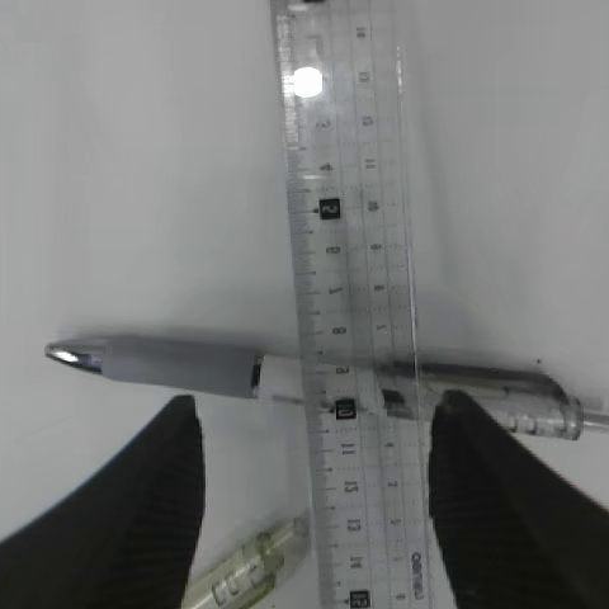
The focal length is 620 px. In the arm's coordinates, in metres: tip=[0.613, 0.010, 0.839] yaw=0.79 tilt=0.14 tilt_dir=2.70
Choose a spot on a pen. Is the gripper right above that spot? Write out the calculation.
Pen: pixel (289, 377)
Going straight down, the gripper lands at: (316, 337)
Gap right in the picture ~ -0.007 m
Gap up in the picture ~ -0.011 m
Picture right, in the arm's axes = (cos(yaw), sin(yaw)) = (cos(0.79), sin(0.79)) = (0.704, 0.710)
Picture up, in the arm's axes = (-sin(yaw), cos(yaw)) = (-0.710, 0.704)
Move = gap right * picture right + gap up * picture up = -0.007 * (0.704, 0.710) + (-0.011) * (-0.710, 0.704) = (0.003, -0.013) m
Target = tip + move = (0.613, 0.010) + (0.003, -0.013) = (0.616, -0.003) m
Distance to move = sqrt(0.003**2 + (-0.013)**2) = 0.013 m
Lined up (within 0.02 m)? 0.013 < 0.02, so yes
